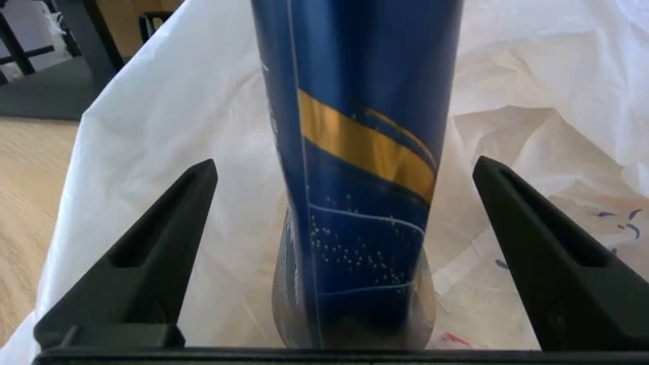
Q1. If you measured straight from the point at [567, 85] to the point at [62, 105] with a ruler, what would you get?
(a) 45.0 centimetres (b) 21.3 centimetres
A1. a

Q2. Compute the depth of the point at [470, 26] in camera coordinates.
(a) 7.9 centimetres (b) 26.9 centimetres (c) 14.6 centimetres (d) 49.7 centimetres
A2. c

Q3. Is it the point at [170, 226] or the point at [458, 175] that's closer to the camera?
(a) the point at [170, 226] (b) the point at [458, 175]
A3. a

Q4. how far away is the point at [62, 105] from the camera in this shot
(a) 64.9 centimetres (b) 210.3 centimetres (c) 36.0 centimetres (d) 116.8 centimetres
A4. c

Q5. Please report the distance between the lens and the point at [567, 85].
(a) 31.3 centimetres (b) 68.2 centimetres (c) 14.3 centimetres (d) 6.6 centimetres
A5. c

